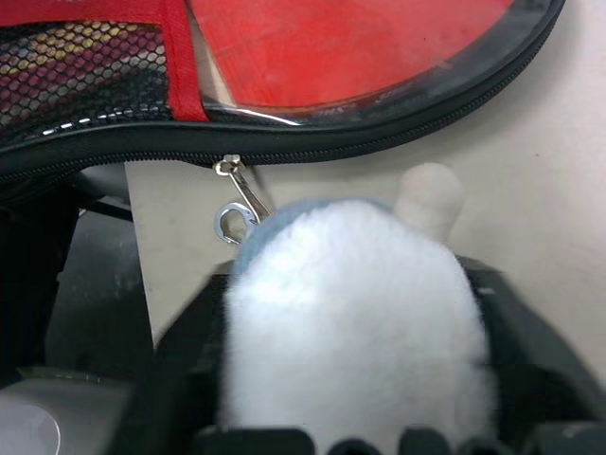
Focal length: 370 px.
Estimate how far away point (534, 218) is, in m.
0.142
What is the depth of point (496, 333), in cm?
6.6
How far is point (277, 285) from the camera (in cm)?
6.8
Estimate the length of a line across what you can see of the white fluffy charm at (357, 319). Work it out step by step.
True size ≈ 4.8 cm
Opposite edges: (226, 342), (473, 299)
Size in the image = √((473 - 226)² + (342 - 299)²) = 251 px
